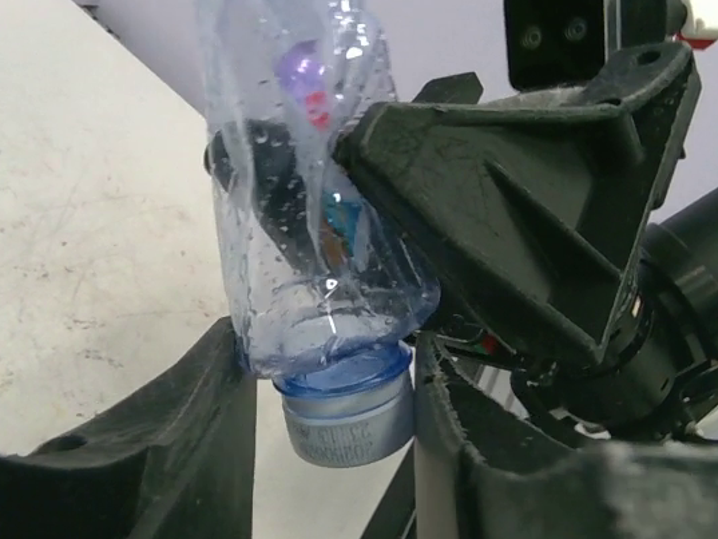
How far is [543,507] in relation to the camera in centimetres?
4.4

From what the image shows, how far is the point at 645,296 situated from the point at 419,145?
154mm

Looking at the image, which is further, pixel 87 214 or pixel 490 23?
pixel 490 23

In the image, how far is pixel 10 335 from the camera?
0.40m

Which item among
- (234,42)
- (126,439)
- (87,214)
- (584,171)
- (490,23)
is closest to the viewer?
(126,439)

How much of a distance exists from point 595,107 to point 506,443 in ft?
0.33

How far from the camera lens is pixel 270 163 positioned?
0.10 meters

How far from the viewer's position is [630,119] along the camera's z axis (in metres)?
0.15

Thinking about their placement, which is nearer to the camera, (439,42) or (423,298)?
(423,298)

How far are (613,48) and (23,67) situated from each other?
61.8 cm

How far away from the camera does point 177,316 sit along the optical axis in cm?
49.2

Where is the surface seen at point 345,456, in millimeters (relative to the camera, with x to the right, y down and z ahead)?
(-3, 37, 115)

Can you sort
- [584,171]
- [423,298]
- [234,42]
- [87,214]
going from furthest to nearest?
[87,214]
[584,171]
[423,298]
[234,42]

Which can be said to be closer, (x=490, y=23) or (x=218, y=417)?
(x=218, y=417)

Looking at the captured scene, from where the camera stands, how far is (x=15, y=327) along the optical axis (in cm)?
40.1

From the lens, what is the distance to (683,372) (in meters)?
0.24

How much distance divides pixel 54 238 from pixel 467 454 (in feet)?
1.60

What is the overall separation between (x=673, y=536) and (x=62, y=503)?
45 mm

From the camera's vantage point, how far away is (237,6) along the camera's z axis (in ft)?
0.33

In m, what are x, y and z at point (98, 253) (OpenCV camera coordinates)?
(-0.223, -0.014, 0.492)

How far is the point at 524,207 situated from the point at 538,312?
2.4 cm

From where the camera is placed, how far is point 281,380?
0.11 metres

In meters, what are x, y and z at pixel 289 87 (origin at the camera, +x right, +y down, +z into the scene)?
(-0.012, -0.032, 0.101)
